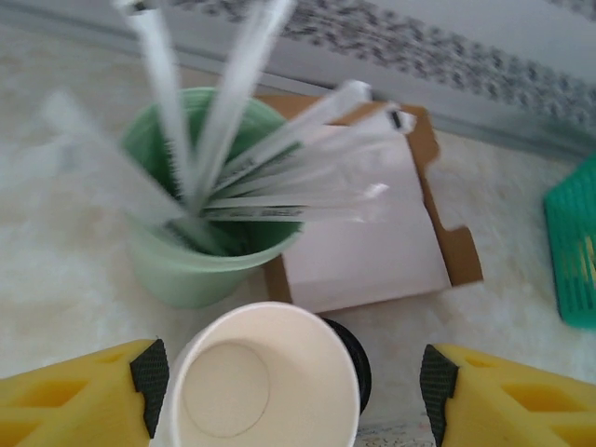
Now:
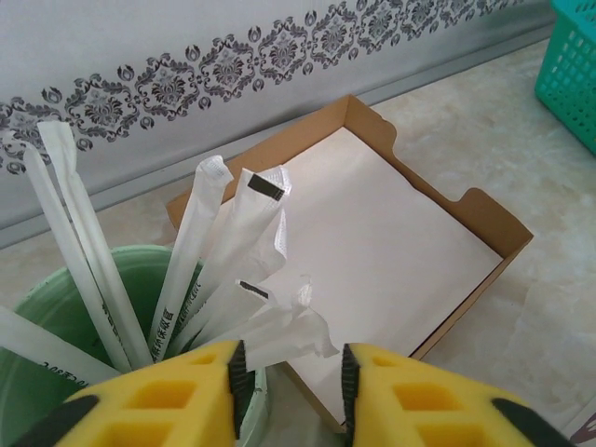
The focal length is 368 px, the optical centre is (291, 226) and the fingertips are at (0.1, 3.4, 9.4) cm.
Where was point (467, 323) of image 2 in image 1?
[401, 313]
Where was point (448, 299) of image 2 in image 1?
[399, 288]
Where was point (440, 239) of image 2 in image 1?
[420, 250]
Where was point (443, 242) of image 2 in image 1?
[420, 253]
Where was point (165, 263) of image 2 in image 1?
[266, 131]
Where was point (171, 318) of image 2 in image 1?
[249, 166]
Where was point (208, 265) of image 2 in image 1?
[309, 148]
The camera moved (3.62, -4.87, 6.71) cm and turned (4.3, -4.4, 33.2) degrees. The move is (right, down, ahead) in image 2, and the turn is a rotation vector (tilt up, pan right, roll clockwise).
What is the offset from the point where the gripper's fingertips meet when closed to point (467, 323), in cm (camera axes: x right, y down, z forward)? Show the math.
Same point in image 1: (401, 313)
Lens distortion: small
With the camera's turn undone = (401, 313) rotated by (-4.3, 4.4, -33.2) degrees = (472, 258)
Parallax in y = 258 − 323 = -65 px
Pixels from centre = 258 − 226 = 32 px
Depth = (focal length × move down − pixels from centre × move ahead) ÷ parallax = (368 × (-4.87) − 32 × 6.71) ÷ (-65) = (-1792.16 − 214.72) ÷ (-65) = -2006.88 ÷ (-65) = 30.9 cm
Right of the camera ≈ 14.9 cm
Down from the camera ≈ 8.2 cm
From the fingertips = (right, down, depth) − fingertips = (14.9, 8.2, 30.9) − (0.1, 3.4, 9.4) = (14.8, 4.8, 21.5) cm
If I closed now, would that point be between the fingertips? no
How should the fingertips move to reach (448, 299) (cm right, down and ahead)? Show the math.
Same point in image 1: (399, 288)
Lens distortion: small
With the camera's turn undone = (399, 288) rotated by (-4.3, 4.4, -33.2) degrees = (455, 237)
Parallax in y = 237 − 299 = -62 px
Pixels from centre = 237 − 226 = 11 px
Depth = (focal length × move down − pixels from centre × move ahead) ÷ parallax = (368 × (-4.87) − 11 × 6.71) ÷ (-62) = (-1792.16 − 73.81) ÷ (-62) = -1865.97 ÷ (-62) = 30.1 cm
Right of the camera = (x − centre x) × depth ÷ focal length = (448 − 291) × 30.1 ÷ 368 = 12.8 cm
Down from the camera = (y − centre y) × depth ÷ focal length = (299 − 226) × 30.1 ÷ 368 = 6.0 cm
From the fingertips = (right, down, depth) − fingertips = (12.8, 6.0, 30.1) − (0.1, 3.4, 9.4) = (12.7, 2.6, 20.7) cm
If I closed now, would that point be between the fingertips? no
